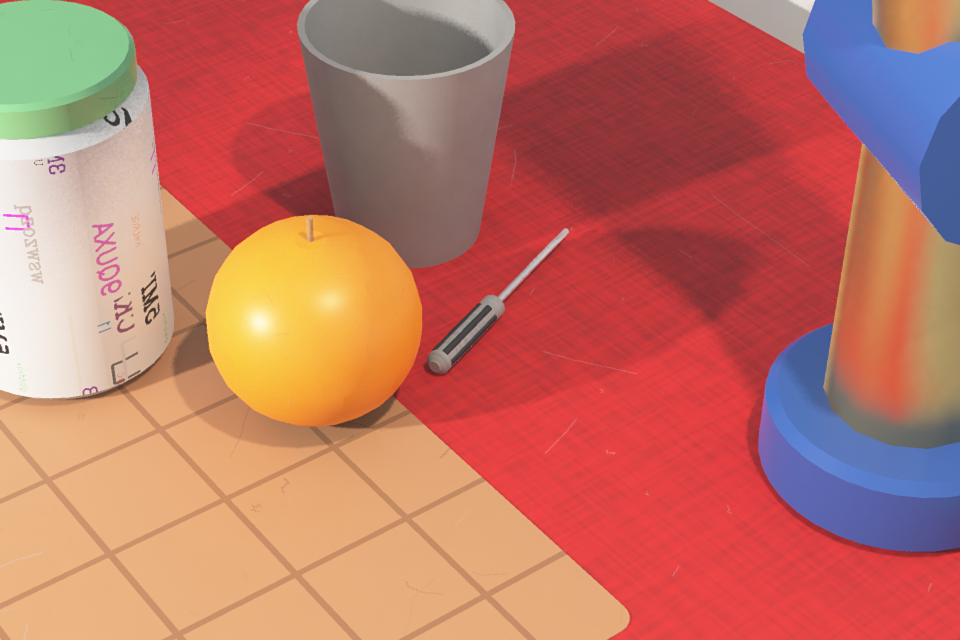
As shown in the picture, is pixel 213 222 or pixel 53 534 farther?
pixel 213 222

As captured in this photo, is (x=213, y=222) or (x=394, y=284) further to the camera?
(x=213, y=222)

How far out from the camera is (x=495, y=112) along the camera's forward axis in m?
0.81

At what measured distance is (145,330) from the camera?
0.77 m

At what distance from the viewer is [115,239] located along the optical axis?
0.73m

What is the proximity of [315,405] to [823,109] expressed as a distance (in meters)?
0.35

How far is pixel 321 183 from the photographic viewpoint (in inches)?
35.22

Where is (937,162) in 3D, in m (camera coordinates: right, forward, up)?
(0.142, 0.600, 0.049)

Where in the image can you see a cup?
[408, 126]

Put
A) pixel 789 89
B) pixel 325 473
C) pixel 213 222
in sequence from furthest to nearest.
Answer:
pixel 789 89 > pixel 213 222 > pixel 325 473

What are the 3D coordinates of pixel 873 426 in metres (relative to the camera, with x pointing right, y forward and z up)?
(0.144, 0.703, -0.039)

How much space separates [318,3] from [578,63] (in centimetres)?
20.2

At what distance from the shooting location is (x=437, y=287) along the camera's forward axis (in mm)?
833

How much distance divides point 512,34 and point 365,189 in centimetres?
9.0

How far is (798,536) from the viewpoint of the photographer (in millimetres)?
715

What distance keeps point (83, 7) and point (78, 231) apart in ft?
0.29

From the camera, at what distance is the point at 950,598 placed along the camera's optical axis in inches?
27.22

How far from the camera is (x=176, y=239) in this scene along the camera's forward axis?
85.8 cm
